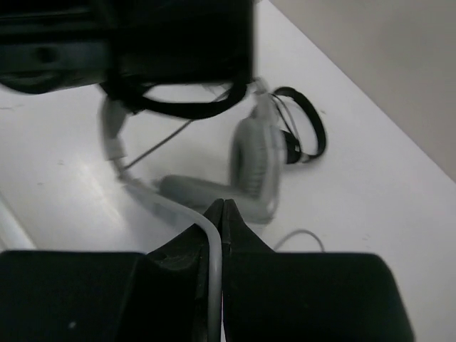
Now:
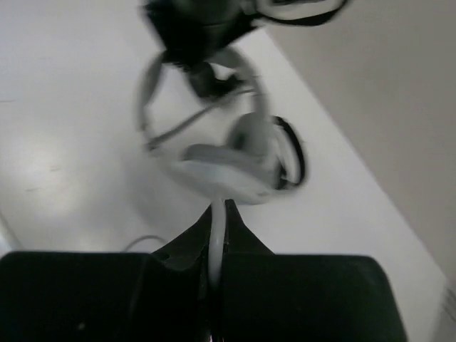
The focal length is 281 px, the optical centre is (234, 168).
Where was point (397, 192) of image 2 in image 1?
[444, 153]
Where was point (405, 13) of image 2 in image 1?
out of view
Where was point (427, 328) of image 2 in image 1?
out of view
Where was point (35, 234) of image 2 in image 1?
[49, 224]
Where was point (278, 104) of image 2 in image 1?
[289, 75]
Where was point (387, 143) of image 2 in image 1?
[423, 98]
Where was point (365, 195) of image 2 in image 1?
[403, 160]
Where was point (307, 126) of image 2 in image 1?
[325, 93]
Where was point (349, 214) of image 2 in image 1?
[383, 183]
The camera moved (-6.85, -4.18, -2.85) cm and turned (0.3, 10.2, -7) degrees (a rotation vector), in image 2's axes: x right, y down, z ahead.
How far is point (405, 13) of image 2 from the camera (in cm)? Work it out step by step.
Match in image 1: out of view, so can't triangulate
Depth by eye: about 52.9 cm
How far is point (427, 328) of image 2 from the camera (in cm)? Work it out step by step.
Match in image 1: out of view, so can't triangulate
Depth by eye: about 61.4 cm
